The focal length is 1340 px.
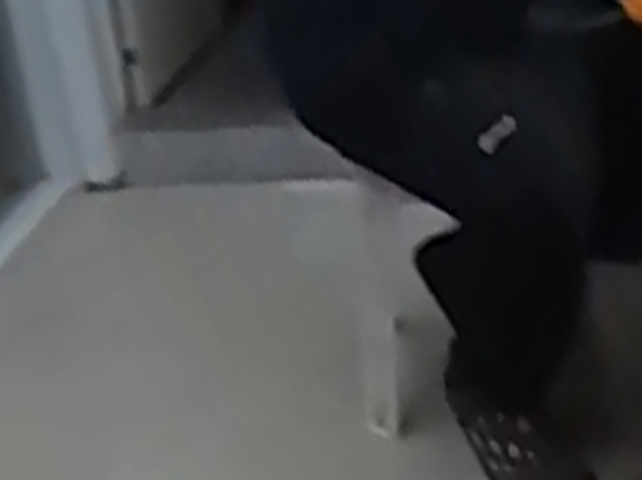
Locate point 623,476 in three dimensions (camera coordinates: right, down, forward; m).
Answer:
(0.416, 0.325, 1.836)

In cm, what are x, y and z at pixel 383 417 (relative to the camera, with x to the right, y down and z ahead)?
(9.9, 28.1, 212.4)

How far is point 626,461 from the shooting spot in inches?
72.79

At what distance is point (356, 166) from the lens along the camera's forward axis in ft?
6.576

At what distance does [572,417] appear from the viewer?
1915 mm

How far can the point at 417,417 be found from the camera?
2.200 metres

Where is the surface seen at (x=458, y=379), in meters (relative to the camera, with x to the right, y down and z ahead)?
(0.204, 0.207, 1.995)

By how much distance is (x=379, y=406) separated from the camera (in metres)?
2.146

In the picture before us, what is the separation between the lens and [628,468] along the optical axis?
183.8cm

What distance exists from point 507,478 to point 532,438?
0.256 feet

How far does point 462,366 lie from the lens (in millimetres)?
2002

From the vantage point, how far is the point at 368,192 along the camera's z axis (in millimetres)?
2023

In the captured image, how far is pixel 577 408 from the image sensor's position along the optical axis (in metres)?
1.913
